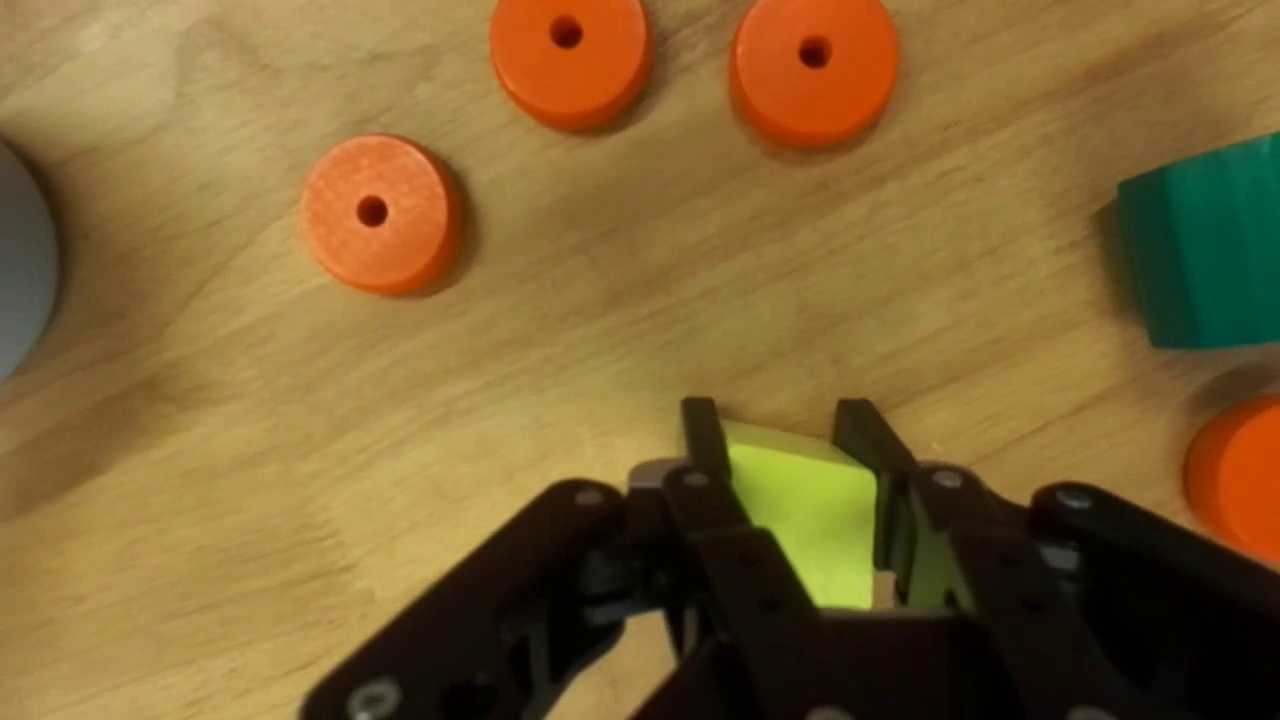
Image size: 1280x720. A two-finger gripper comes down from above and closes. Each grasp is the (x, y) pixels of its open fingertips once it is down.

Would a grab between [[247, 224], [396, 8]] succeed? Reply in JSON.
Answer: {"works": false, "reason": "misses"}

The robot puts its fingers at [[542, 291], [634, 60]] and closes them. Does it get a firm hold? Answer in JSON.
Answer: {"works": false, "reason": "misses"}

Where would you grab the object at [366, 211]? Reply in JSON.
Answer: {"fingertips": [[350, 332], [432, 103]]}

